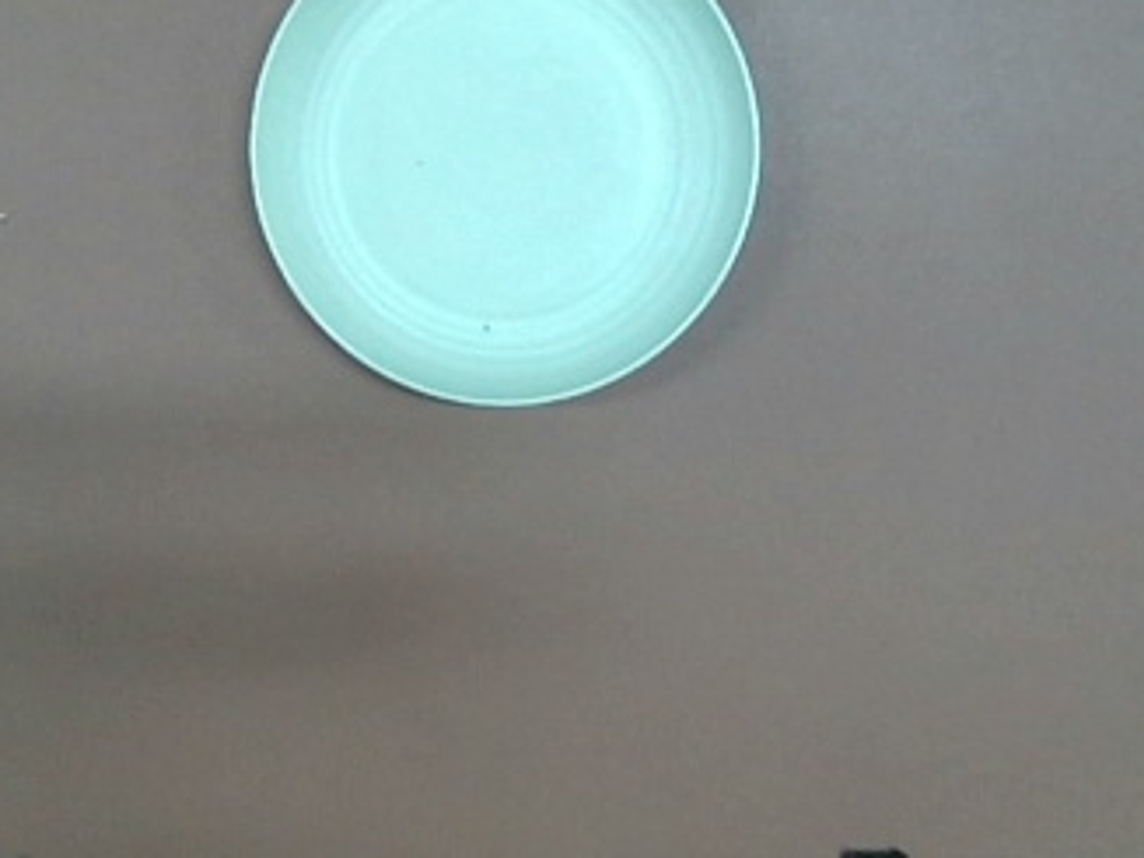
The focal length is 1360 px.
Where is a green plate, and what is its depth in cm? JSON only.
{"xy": [502, 134], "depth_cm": 61.4}
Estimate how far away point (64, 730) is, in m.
0.661
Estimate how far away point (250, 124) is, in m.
0.605
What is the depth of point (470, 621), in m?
0.649
